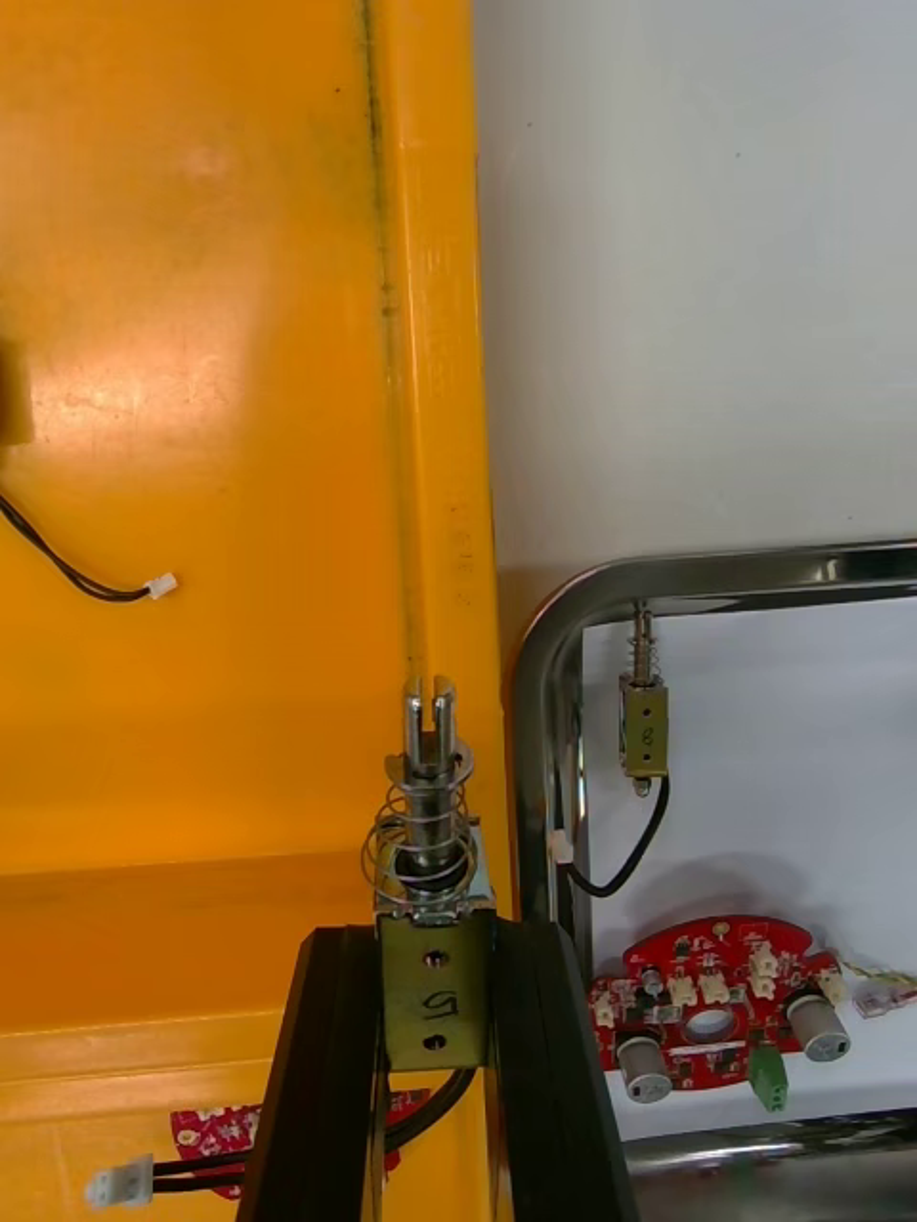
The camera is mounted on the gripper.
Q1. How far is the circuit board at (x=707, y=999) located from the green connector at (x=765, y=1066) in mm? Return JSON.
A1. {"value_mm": 43}

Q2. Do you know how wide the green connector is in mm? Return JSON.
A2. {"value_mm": 13}

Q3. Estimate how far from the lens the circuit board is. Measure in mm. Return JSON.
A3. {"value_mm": 262}

